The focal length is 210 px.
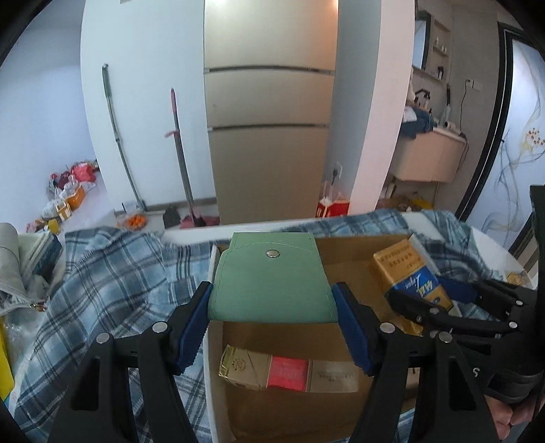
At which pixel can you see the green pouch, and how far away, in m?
(270, 283), 0.117 m

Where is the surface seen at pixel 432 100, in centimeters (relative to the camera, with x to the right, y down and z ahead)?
(137.7, -106.9, 122.0)

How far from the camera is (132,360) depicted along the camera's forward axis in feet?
0.18

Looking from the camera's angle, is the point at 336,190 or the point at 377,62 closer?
the point at 377,62

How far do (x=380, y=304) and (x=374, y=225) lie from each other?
0.15m

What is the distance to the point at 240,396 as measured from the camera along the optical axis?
129mm

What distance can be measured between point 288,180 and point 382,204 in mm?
1114

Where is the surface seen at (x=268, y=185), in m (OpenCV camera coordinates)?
(-0.018, -0.167, 0.993)

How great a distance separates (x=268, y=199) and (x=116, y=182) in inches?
47.03

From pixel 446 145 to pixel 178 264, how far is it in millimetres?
1655

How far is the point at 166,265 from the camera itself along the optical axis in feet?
0.76

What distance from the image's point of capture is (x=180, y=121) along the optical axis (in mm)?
1145

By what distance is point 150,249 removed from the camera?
242 mm

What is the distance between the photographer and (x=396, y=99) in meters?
0.85

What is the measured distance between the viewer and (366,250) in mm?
234

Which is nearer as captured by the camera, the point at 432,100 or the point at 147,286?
the point at 147,286

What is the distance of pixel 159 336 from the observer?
0.06 metres

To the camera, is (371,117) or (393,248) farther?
(371,117)
